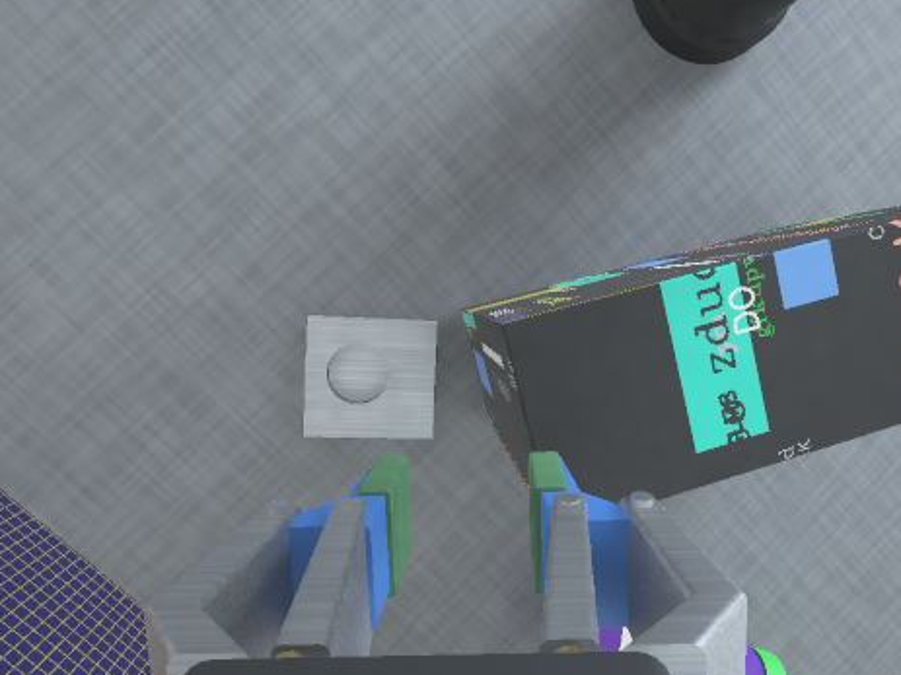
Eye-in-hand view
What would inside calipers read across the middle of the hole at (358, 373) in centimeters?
3.2

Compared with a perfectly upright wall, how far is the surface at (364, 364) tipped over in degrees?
90

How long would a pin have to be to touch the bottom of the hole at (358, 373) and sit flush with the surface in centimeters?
0.6

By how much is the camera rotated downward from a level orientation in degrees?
84

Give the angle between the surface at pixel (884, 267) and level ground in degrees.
0

